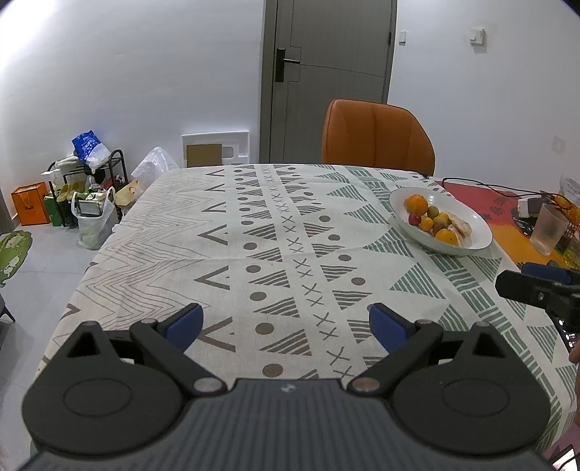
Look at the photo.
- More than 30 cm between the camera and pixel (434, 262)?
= Yes
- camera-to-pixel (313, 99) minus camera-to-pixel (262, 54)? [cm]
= 21.8
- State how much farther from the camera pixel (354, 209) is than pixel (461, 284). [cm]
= 14.9
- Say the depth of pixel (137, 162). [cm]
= 166.2
